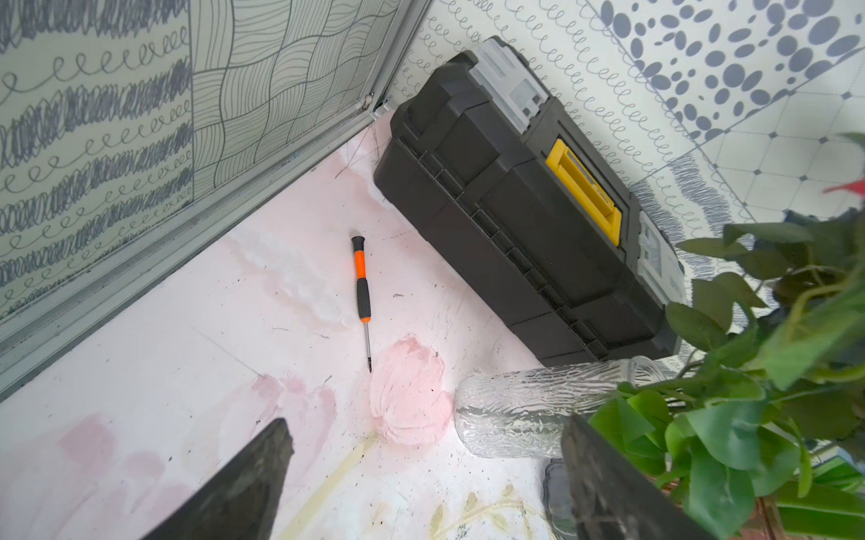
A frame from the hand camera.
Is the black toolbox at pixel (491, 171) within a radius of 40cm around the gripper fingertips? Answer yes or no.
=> Yes
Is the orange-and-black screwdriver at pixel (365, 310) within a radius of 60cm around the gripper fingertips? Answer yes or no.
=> Yes
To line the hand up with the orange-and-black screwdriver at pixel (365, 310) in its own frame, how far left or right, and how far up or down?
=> Left 6.8cm / down 10.6cm
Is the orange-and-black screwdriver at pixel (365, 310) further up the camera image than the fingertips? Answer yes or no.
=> Yes
